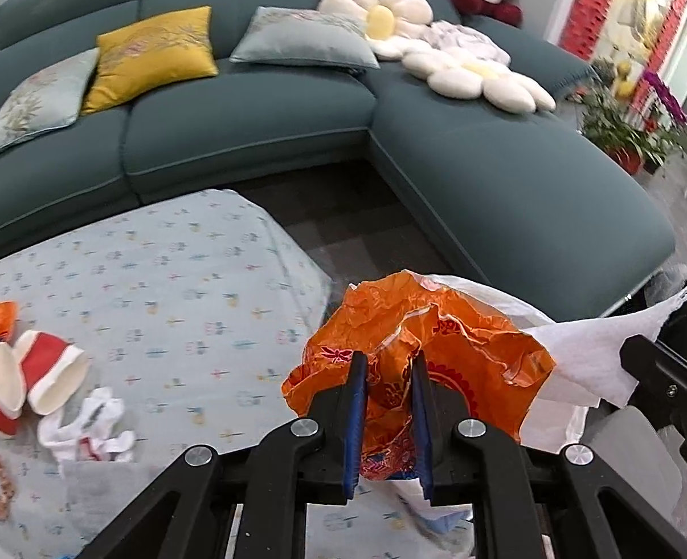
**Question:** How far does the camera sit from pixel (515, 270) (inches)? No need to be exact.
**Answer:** 23 inches

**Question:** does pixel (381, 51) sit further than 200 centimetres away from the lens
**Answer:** no

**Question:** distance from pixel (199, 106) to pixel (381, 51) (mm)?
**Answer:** 703 millimetres

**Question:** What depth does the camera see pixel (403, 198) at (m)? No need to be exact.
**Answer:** 0.88 metres

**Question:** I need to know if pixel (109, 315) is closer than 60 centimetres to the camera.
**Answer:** yes

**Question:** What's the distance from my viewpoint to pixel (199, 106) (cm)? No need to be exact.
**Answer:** 76 centimetres

